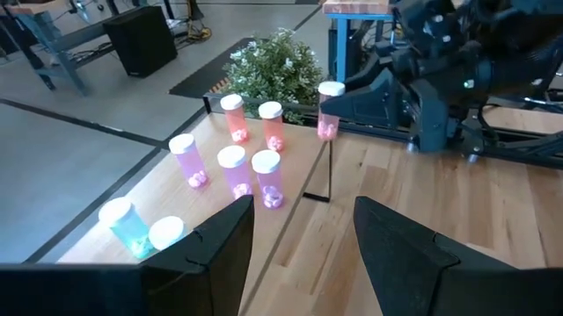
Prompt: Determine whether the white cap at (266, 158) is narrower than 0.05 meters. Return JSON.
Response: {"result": true}

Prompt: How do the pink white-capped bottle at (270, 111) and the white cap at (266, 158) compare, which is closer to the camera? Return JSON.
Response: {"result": "white cap"}

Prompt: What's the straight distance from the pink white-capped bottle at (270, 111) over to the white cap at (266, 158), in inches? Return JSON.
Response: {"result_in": 3.4}

